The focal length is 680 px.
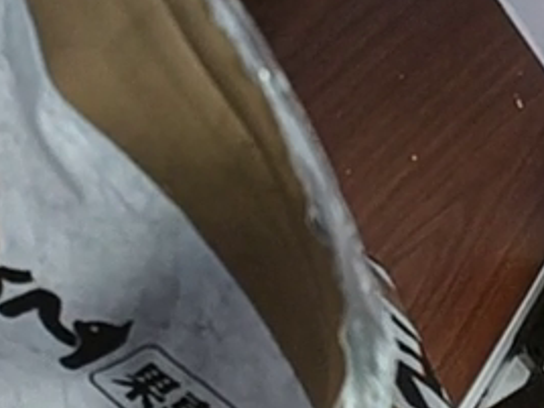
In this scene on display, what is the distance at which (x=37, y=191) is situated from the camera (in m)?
0.093

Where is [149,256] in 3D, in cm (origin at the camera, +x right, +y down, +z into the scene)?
(-1.8, 0.8, 9.9)

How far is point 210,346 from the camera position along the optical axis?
0.106 metres

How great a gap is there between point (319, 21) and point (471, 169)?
16.6 cm

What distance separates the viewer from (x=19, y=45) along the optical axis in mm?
86

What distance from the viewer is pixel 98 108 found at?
8.9cm

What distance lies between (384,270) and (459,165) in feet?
0.388

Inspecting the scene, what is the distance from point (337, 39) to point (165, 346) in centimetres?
40.0

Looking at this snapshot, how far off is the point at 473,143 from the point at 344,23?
0.468 ft

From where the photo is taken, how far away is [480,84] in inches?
21.42

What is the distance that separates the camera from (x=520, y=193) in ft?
1.764

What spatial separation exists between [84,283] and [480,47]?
522mm

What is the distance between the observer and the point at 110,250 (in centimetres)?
9.8

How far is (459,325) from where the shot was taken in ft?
1.538

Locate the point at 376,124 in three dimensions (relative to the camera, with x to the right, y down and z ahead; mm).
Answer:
(73, -55, 474)

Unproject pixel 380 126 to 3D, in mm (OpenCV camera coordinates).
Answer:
(76, -54, 475)

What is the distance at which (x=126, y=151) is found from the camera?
0.092 metres

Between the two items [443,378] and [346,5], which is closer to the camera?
[443,378]

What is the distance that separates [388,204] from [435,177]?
0.052m
